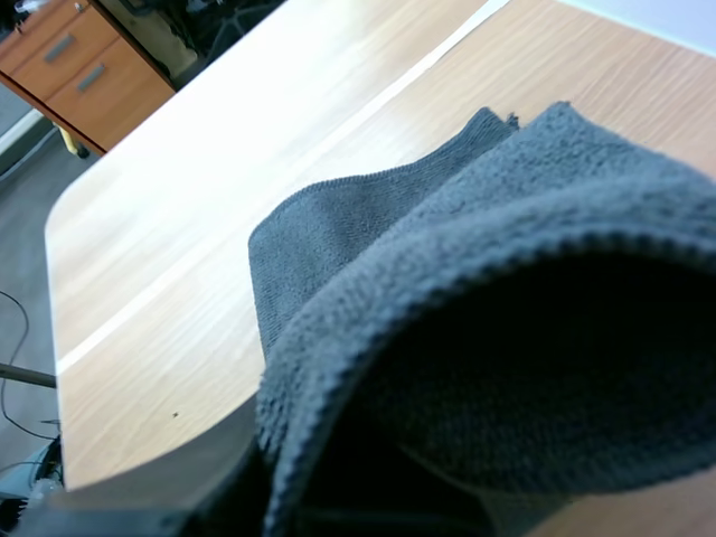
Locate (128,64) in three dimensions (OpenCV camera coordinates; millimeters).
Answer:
(-989, -878, 1809)

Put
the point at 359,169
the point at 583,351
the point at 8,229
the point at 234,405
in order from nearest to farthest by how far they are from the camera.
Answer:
the point at 583,351 → the point at 234,405 → the point at 359,169 → the point at 8,229

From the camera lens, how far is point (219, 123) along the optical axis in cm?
39.6

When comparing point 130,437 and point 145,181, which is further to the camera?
point 145,181

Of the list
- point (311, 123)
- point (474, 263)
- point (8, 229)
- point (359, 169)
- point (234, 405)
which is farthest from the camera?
point (8, 229)

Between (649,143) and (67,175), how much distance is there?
261.6 centimetres

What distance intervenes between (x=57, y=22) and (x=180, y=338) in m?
1.901

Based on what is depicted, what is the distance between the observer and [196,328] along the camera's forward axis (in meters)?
0.294

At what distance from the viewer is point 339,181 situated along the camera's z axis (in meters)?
0.249

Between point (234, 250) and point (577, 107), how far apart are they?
238mm

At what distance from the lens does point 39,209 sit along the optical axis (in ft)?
7.101

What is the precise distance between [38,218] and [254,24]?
1420mm

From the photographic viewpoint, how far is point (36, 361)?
1.604 metres

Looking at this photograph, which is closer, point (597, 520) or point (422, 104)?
point (597, 520)

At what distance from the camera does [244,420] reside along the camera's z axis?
8.9 cm

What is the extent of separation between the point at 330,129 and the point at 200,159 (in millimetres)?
132

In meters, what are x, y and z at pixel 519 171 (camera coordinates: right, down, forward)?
(0.035, -0.023, 0.097)

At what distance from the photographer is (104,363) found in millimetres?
318

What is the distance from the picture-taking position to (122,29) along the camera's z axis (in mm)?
1813

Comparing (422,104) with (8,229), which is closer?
(422,104)

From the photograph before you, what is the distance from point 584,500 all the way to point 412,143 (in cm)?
21.7

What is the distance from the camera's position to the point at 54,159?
2358mm

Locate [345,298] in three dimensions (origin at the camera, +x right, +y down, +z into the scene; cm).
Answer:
(-0.3, 0.5, 8.2)
